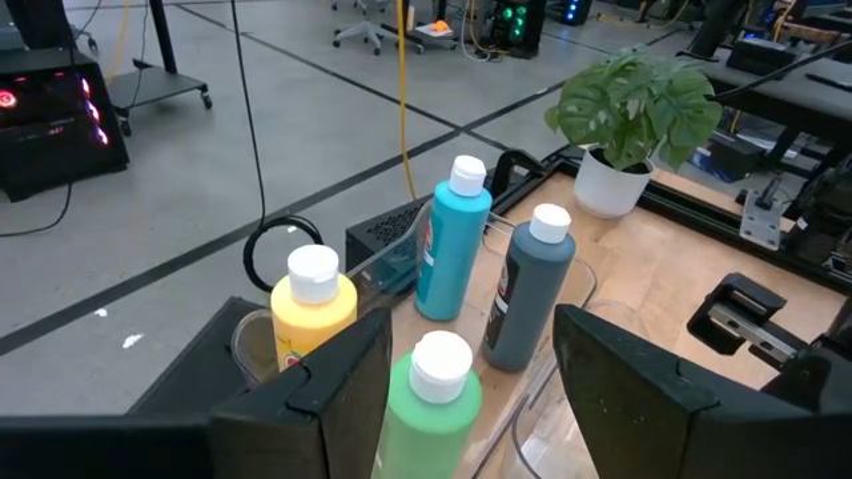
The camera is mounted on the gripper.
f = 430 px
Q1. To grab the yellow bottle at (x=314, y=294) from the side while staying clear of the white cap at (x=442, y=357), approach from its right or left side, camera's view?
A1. left

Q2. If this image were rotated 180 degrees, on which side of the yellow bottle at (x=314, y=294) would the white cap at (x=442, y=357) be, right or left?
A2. left

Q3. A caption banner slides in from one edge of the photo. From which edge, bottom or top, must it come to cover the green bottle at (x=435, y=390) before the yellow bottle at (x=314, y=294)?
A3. bottom

